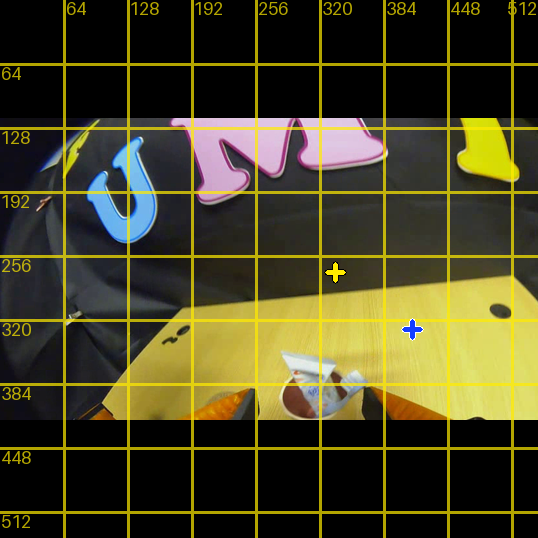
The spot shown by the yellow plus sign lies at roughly 45 cm from the camera.
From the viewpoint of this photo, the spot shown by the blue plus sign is 29 cm away.
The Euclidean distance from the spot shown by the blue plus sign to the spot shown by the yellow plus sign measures 22 cm.
